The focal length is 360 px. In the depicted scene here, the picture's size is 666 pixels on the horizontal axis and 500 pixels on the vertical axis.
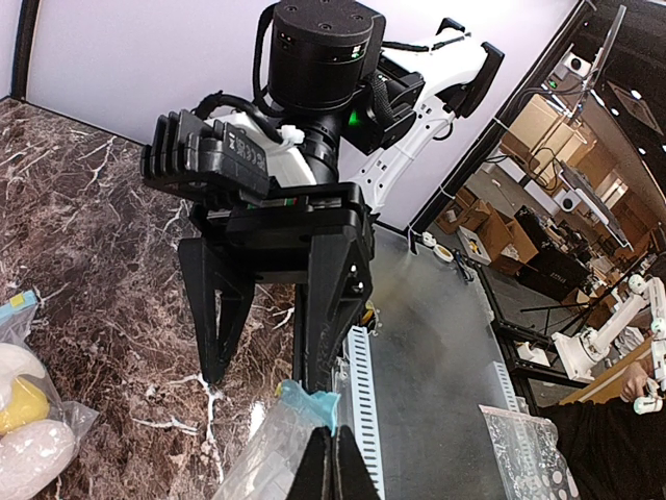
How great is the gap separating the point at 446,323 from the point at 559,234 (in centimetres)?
348.2

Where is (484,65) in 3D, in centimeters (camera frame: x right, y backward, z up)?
(20.1, -37.5, 23.3)

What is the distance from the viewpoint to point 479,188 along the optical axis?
11.842ft

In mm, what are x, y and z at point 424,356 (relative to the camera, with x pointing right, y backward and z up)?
(174, -587, -183)

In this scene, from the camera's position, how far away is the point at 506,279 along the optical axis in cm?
309.2

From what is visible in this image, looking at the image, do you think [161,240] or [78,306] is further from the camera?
[161,240]

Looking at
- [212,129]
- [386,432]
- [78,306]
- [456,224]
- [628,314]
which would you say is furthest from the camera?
[456,224]

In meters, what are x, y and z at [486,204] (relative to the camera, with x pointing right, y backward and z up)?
(1.590, -3.236, 0.457)

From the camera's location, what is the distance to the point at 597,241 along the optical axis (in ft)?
11.821

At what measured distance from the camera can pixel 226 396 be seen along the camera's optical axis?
1.244 ft

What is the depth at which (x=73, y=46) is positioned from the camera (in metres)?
0.528

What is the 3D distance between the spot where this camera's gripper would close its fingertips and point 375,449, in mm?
386

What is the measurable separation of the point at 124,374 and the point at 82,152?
1.378ft

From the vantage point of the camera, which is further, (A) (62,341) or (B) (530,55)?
(B) (530,55)

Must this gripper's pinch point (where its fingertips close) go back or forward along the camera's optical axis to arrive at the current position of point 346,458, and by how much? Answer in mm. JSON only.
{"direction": "back", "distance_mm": 20}

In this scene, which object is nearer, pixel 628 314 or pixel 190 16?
pixel 190 16

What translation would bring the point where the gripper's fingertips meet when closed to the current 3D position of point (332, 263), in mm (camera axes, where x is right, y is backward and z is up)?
(1, -73, 49)

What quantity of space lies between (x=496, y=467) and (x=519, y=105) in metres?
0.698

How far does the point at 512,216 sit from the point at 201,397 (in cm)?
394.7

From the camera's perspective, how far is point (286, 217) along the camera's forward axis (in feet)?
0.585

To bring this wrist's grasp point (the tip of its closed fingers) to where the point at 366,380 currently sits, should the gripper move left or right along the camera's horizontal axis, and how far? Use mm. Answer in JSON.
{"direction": "right", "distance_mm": 59}

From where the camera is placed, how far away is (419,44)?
0.323 metres

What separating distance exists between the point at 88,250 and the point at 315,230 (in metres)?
0.392

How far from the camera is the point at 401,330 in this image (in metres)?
0.609

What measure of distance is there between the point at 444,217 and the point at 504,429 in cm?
269.5

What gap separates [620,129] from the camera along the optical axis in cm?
296.9

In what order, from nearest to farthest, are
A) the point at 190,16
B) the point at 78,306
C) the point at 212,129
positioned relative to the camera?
the point at 212,129 → the point at 78,306 → the point at 190,16
